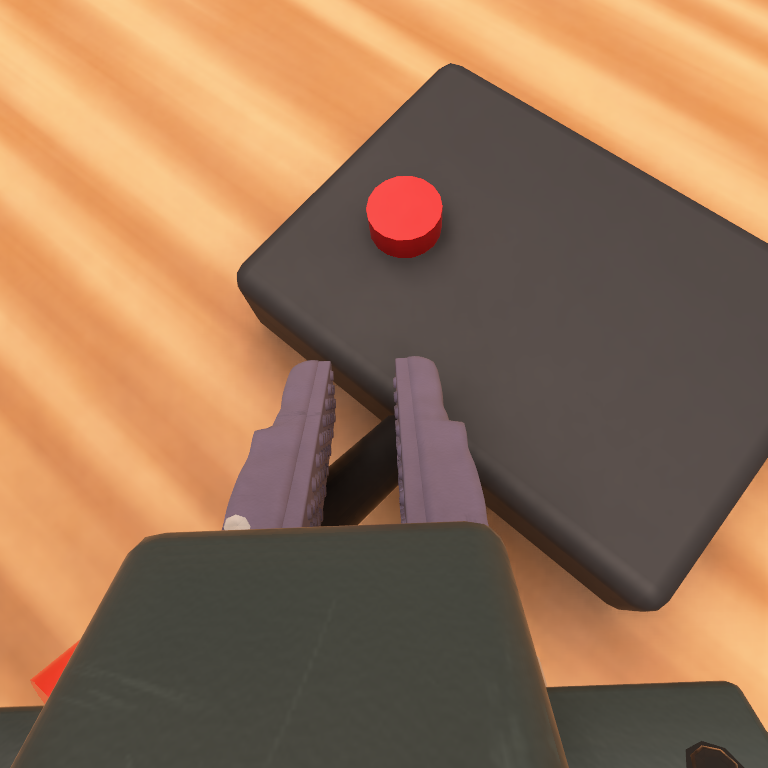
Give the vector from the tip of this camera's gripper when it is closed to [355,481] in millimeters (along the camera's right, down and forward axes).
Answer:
(-2, 26, -3)

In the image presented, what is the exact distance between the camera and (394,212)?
0.673 feet

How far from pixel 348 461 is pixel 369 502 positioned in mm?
13

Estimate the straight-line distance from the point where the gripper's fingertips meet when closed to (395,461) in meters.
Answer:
0.025

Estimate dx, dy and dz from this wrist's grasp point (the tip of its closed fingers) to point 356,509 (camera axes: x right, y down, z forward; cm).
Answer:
(-0.2, 3.3, -0.5)

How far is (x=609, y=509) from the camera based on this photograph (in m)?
0.179

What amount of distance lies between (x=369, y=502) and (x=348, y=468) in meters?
0.011

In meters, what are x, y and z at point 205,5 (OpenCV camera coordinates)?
(-0.094, -0.198, 0.316)

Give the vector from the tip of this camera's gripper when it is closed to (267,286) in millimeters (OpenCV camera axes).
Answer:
(-36, -35, 44)

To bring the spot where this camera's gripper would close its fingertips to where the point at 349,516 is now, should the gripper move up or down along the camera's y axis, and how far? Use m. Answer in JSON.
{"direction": "down", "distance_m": 0.035}

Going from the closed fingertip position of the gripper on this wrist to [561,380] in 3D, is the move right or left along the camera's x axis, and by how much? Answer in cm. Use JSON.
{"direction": "right", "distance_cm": 6.2}

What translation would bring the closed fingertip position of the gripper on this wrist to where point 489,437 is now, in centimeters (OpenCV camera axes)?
(3.9, 1.6, 2.0)

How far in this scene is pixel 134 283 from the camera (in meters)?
0.263

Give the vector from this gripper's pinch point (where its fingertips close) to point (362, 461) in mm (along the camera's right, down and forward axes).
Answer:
(-1, 21, 2)

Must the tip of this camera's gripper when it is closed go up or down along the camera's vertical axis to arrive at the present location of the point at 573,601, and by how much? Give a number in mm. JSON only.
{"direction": "down", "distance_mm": 75}

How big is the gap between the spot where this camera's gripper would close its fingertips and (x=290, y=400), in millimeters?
30

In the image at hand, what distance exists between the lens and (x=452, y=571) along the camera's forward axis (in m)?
0.045

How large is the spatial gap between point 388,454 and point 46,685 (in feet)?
0.316

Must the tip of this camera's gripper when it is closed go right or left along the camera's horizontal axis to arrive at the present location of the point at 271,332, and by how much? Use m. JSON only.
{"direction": "left", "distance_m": 0.041}

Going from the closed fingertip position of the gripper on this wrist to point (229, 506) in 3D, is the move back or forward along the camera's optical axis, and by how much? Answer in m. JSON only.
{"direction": "back", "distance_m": 0.062}
